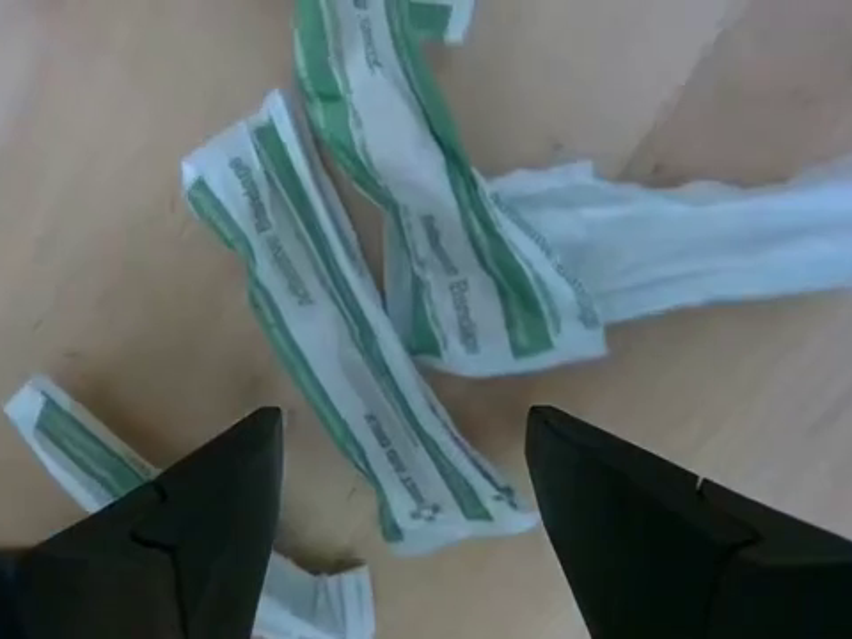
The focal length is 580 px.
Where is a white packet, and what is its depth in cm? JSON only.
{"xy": [263, 197], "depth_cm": 9.4}
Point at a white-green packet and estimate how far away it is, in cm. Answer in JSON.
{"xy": [492, 313], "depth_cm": 9.6}
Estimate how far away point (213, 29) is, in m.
0.09
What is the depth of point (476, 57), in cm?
8.7
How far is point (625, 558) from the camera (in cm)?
7.4
